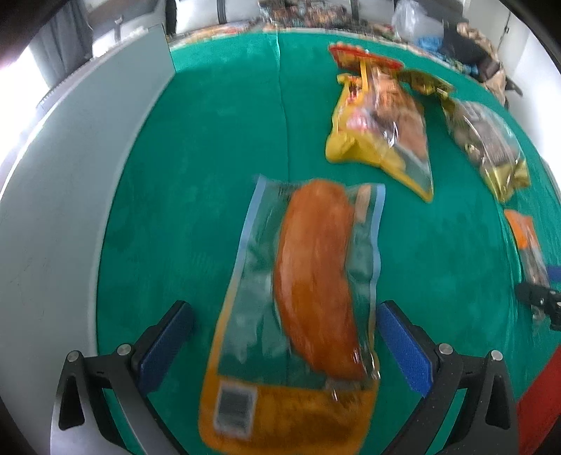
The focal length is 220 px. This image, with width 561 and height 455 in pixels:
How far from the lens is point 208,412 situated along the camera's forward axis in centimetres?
8.9

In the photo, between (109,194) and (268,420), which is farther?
(109,194)

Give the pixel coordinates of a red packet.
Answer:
(366, 58)

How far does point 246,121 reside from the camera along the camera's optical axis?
0.17 meters

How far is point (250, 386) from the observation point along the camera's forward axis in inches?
3.81

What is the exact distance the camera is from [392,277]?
119mm

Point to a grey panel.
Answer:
(63, 175)

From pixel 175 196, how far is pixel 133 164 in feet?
0.25

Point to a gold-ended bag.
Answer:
[487, 140]

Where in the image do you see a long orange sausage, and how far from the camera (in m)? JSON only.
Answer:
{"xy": [312, 277], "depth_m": 0.091}

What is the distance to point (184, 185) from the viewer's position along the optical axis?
0.15 meters

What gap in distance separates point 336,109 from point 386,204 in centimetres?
10.3

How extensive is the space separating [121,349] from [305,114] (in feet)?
0.70

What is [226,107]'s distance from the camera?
181mm

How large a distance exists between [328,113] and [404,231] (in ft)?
0.42

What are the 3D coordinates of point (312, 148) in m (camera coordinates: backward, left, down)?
(-0.156, -0.023, -0.071)

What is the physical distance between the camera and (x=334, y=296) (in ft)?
0.30

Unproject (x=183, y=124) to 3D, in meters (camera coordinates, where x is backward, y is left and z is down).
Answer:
(-0.175, 0.098, -0.116)

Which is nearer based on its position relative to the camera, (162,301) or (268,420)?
(268,420)

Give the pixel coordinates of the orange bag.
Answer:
(526, 242)

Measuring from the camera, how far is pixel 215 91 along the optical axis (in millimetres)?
197

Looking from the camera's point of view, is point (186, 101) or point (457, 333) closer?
point (457, 333)
